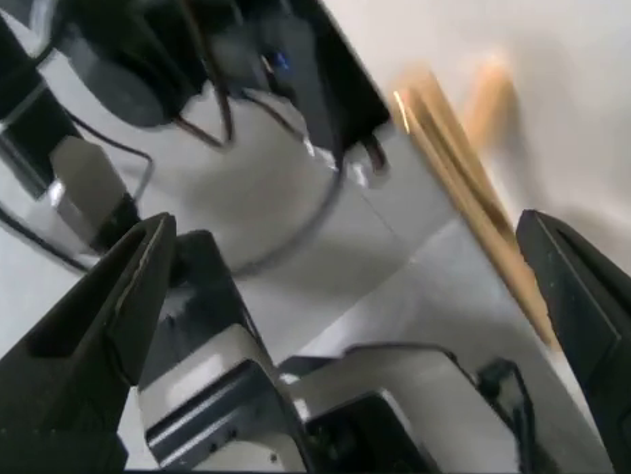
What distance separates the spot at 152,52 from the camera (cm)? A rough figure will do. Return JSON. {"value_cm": 23}
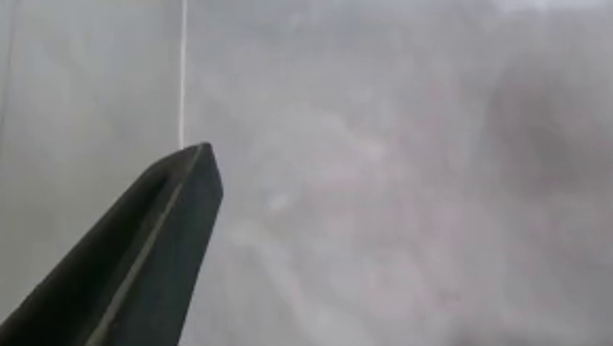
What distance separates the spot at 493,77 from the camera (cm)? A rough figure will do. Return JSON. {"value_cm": 83}
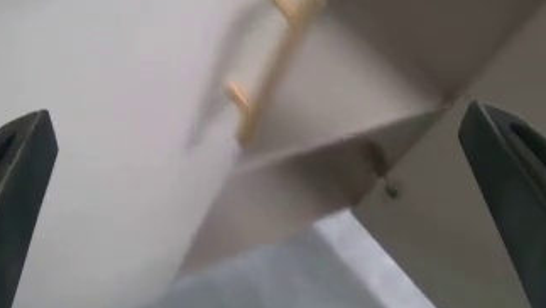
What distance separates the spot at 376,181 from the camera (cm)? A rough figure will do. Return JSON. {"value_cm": 91}
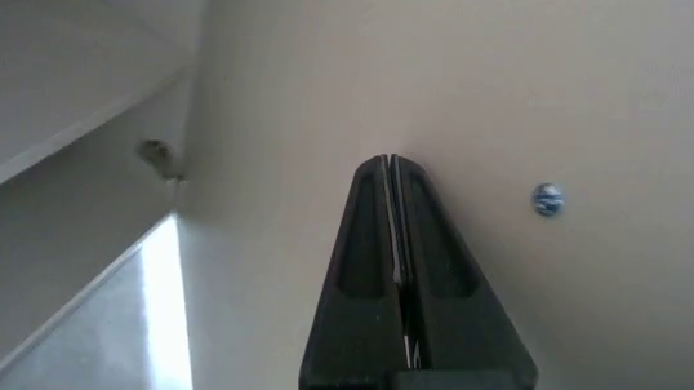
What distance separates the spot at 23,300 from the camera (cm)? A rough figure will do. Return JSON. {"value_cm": 51}
